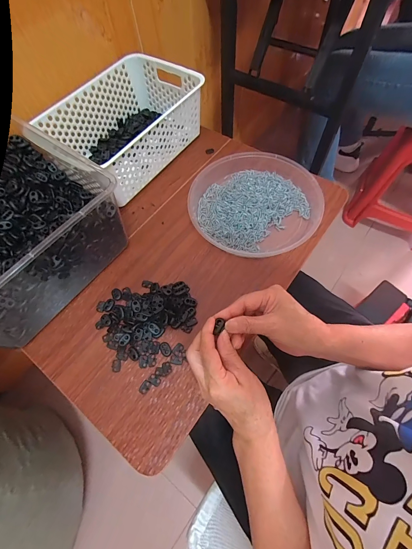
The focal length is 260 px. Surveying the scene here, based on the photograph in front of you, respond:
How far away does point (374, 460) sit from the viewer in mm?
216

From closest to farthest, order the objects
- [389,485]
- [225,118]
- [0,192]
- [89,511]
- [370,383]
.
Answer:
[389,485] < [370,383] < [0,192] < [89,511] < [225,118]

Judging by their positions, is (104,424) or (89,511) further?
(89,511)

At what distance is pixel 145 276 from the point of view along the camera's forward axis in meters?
0.45

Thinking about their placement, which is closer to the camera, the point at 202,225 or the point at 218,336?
the point at 218,336

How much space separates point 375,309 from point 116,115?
2.983ft

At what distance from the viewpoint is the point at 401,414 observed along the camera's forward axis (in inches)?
8.92

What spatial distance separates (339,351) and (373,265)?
3.159ft

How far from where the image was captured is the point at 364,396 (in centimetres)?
29.1

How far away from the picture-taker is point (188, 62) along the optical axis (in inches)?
30.54

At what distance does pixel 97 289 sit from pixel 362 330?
40.6cm

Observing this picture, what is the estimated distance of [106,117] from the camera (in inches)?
23.34

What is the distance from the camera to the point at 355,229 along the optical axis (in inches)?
44.32

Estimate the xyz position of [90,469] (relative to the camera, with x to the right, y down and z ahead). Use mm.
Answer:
(-341, 577, 771)

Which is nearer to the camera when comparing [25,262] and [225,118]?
[25,262]

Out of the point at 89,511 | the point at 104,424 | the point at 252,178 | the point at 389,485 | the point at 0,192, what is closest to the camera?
the point at 389,485

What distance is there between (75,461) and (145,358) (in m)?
0.50

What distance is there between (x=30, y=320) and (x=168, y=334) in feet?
0.68

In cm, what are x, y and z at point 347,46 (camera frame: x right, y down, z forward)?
(40.0, -64.7, 74.8)

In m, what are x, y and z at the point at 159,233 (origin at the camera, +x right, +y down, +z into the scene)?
(-0.087, -0.078, 0.497)

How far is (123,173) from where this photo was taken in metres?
0.47

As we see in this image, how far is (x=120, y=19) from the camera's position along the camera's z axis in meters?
0.56

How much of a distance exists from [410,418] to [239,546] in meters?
0.42
